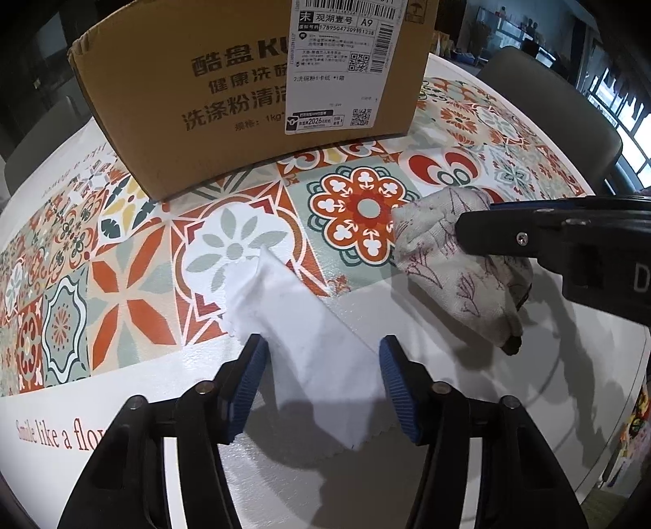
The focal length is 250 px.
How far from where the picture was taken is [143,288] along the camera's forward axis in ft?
0.44

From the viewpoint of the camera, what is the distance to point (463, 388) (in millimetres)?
113

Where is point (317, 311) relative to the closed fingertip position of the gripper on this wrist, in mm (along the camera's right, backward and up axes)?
(-2, 0, 16)

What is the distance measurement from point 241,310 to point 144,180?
0.395 feet

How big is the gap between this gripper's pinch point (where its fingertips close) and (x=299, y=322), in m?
0.02

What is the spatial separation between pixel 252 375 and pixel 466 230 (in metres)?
0.11

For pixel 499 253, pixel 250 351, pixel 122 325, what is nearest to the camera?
pixel 499 253

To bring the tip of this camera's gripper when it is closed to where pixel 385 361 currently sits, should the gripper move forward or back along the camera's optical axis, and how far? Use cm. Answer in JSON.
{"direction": "back", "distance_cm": 2.2}

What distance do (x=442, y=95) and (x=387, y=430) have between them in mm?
391

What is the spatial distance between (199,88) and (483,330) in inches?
7.67

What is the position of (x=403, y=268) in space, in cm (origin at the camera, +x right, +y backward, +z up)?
(3.7, -11.0, 0.4)

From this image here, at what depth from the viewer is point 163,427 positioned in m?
0.06

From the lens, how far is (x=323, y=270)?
0.464 feet

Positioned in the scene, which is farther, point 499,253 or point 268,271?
point 268,271

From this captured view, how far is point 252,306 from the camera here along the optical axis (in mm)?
132

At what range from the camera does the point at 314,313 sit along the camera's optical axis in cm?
13.0

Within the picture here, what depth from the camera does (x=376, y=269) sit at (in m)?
0.14

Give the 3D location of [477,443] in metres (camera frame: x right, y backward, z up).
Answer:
(0.089, -0.098, -0.095)

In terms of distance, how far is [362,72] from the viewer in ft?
0.41

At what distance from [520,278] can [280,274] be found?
0.12 m

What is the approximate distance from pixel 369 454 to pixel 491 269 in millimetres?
106

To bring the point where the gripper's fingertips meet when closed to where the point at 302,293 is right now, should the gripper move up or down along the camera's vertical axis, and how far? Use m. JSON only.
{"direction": "up", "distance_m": 0.026}

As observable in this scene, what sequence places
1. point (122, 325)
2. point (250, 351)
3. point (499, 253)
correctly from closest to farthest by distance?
point (499, 253) → point (250, 351) → point (122, 325)

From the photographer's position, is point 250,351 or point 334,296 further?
point 334,296

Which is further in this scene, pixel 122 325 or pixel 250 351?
pixel 122 325

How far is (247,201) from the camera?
0.533ft

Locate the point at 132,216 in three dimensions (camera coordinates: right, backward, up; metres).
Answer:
(-0.160, -0.161, 0.050)
